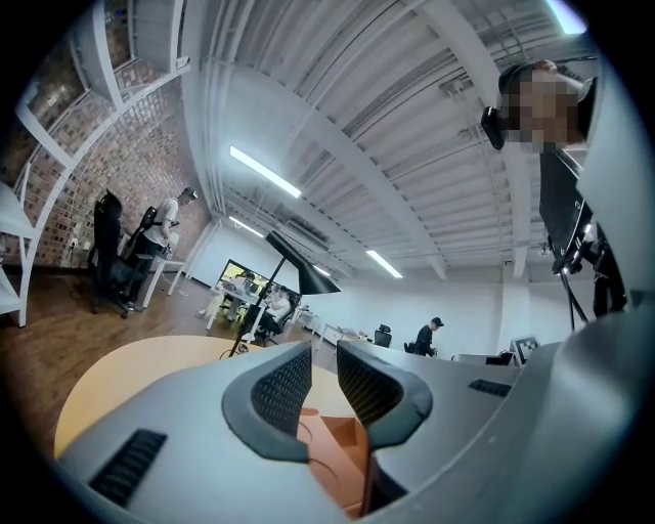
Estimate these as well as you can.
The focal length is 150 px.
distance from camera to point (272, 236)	609 millimetres
